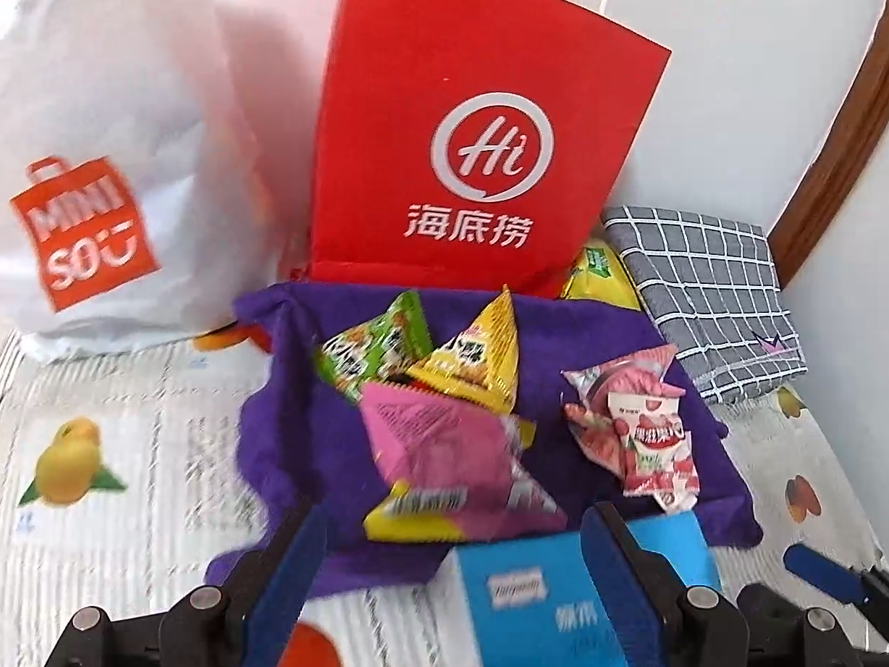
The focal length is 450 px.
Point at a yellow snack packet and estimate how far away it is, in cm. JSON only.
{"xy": [475, 365], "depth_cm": 27.8}
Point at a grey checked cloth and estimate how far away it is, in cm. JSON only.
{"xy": [704, 277], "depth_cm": 45.8}
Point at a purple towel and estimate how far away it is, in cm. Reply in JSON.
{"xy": [302, 437], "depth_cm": 25.1}
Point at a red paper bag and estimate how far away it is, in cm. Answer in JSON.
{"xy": [483, 107], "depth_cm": 23.8}
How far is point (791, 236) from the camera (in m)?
0.530
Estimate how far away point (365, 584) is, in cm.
21.2
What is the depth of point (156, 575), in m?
0.187
